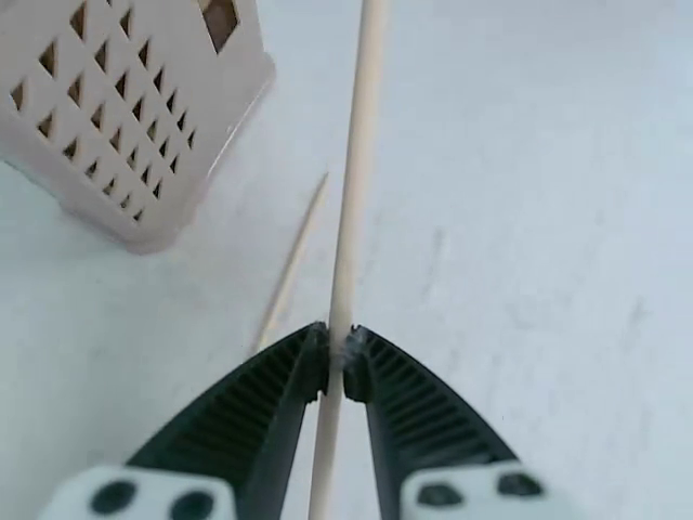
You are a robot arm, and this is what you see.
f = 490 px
### Quick one: the spot at pixel column 588, row 379 or the spot at pixel column 440, row 113, which is farther out from the camera?
spot at pixel column 440, row 113

### Please report the distance between the lens and the spot at pixel column 570, row 403. [inches] Number only.
11.6

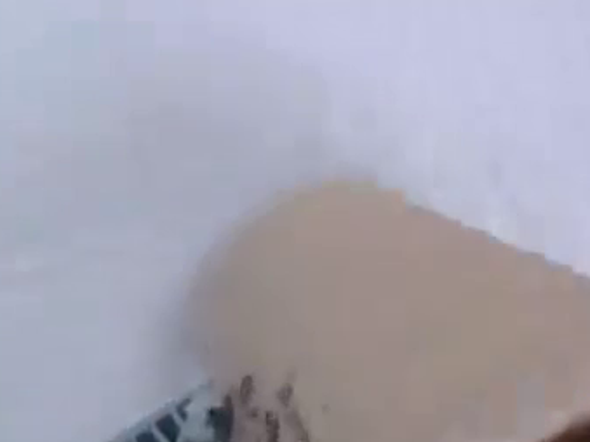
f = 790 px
### Please report the distance between the lens and the spot at pixel column 576, row 241. [inches] Number only.
6.7

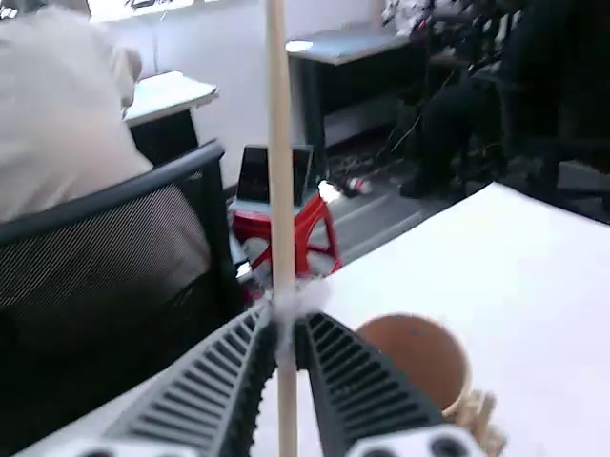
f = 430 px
### Please report the distance between the lens and the red stool near column 302, row 238. [inches] Number only.
48.6

